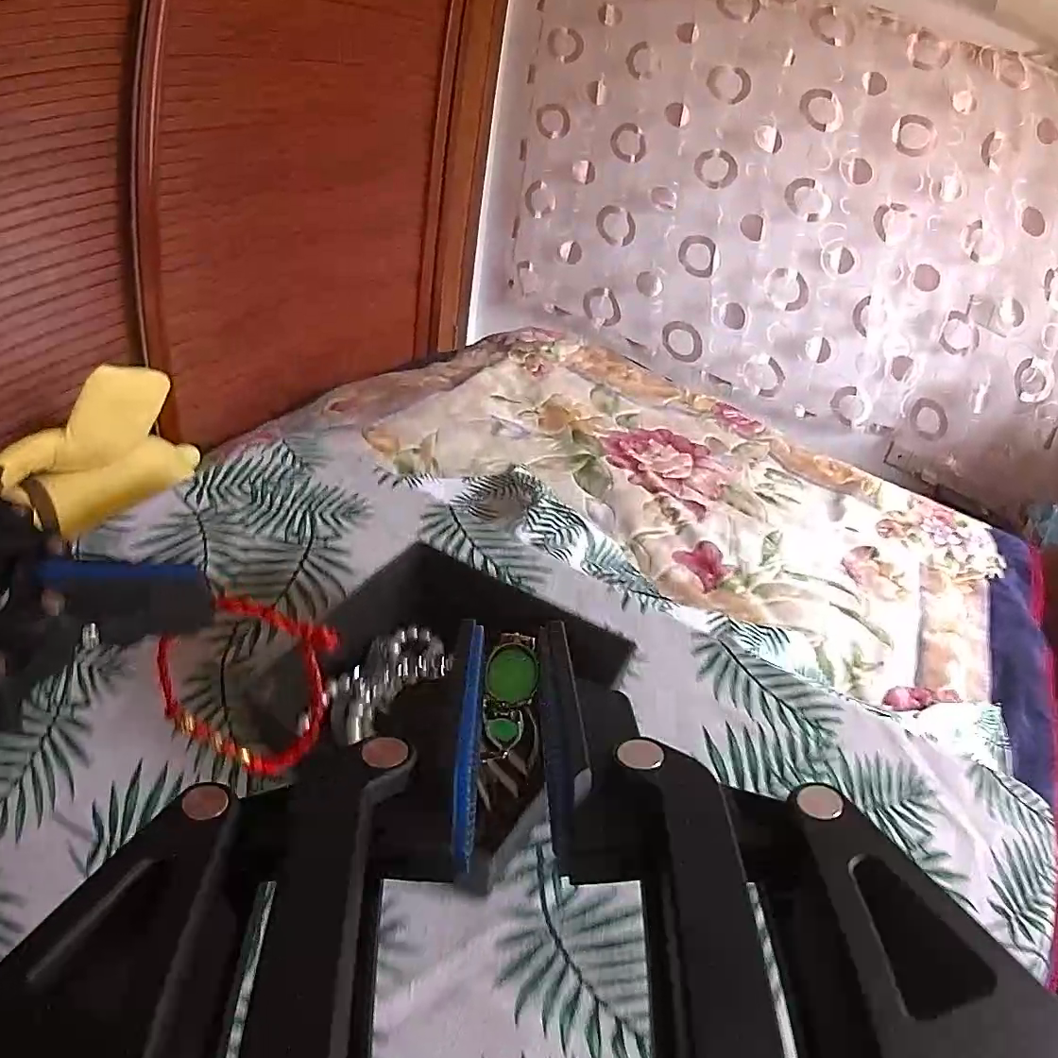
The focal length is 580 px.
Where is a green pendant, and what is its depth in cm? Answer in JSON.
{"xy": [511, 680], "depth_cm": 11.5}
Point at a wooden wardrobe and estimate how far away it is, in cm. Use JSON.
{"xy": [170, 113], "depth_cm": 61.1}
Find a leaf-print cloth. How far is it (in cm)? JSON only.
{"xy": [521, 983], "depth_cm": 17.1}
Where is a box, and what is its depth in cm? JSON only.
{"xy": [421, 587], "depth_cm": 30.9}
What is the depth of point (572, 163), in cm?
188.3
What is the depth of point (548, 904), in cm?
20.2
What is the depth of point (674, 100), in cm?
158.3
